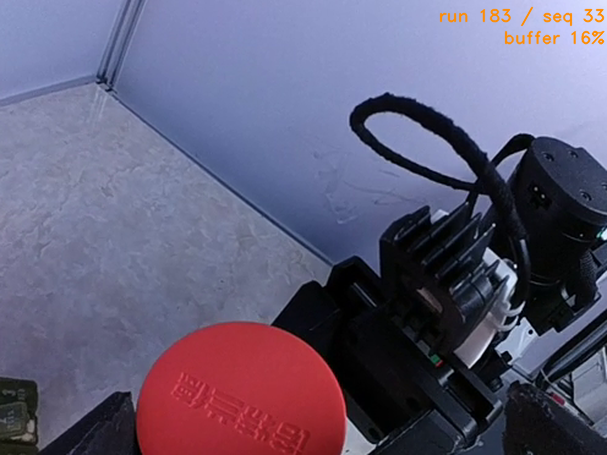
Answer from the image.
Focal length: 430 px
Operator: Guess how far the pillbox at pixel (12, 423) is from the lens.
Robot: roughly 25.5 centimeters
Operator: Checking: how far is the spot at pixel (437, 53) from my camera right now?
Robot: roughly 55.8 centimeters
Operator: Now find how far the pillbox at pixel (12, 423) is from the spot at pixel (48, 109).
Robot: roughly 50.6 centimeters
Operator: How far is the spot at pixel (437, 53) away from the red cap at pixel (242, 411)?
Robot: roughly 58.4 centimeters
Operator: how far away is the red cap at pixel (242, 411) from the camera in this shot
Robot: roughly 9.2 centimeters
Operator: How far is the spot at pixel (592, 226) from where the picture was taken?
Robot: roughly 16.7 centimeters
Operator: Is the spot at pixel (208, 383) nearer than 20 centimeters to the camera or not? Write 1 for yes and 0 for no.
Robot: 1
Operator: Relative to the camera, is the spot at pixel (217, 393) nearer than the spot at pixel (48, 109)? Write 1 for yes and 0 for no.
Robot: 1
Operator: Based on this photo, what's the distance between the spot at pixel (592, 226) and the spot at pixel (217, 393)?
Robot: roughly 17.2 centimeters
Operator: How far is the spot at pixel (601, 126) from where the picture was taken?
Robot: roughly 50.6 centimeters
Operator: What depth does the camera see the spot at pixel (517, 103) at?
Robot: roughly 54.4 centimeters
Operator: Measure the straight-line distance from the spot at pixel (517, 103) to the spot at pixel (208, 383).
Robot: roughly 59.2 centimeters
